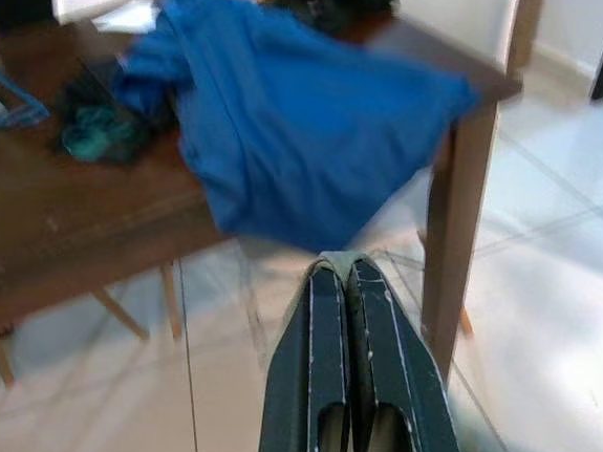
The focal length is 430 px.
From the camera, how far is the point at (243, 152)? 34.2 cm
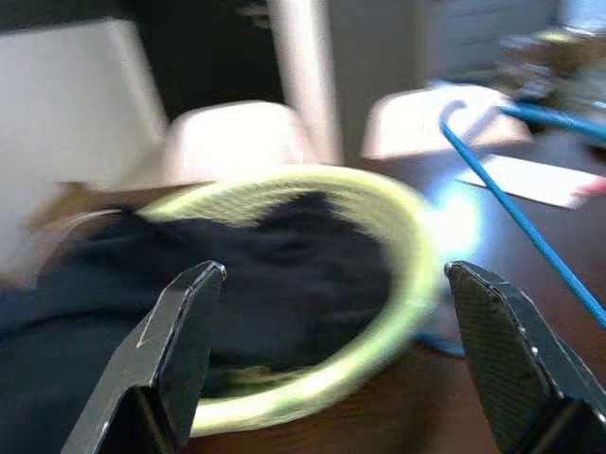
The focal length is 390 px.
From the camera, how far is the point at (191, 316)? 8.5 cm
